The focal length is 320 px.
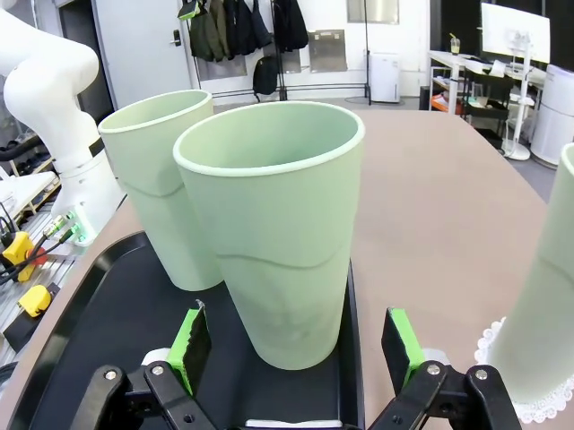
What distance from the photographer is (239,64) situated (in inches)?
141.75

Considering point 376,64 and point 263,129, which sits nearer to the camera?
point 263,129

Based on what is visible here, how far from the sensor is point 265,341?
0.638ft

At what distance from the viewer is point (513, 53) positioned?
1877 millimetres

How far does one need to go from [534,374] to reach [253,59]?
4.040m

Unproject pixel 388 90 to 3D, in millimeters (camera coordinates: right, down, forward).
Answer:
(1171, -1584, 3439)

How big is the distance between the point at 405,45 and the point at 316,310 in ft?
13.247

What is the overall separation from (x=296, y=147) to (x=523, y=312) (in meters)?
0.166

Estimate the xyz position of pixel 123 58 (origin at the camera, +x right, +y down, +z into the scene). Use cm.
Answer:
(-210.3, -214.3, 340.4)

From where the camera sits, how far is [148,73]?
3.549 metres

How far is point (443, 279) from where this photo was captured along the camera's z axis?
0.266 metres

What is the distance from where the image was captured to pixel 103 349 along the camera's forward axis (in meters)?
0.232

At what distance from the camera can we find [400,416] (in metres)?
0.073

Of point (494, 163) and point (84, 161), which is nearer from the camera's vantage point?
point (494, 163)

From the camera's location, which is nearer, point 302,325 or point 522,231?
point 302,325

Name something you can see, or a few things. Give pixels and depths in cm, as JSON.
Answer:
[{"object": "pale wall", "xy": [116, 37], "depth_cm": 322.5}, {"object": "monitor", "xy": [514, 30], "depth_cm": 176.5}]

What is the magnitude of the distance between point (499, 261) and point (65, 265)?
718 millimetres

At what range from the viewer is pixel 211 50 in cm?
324.6
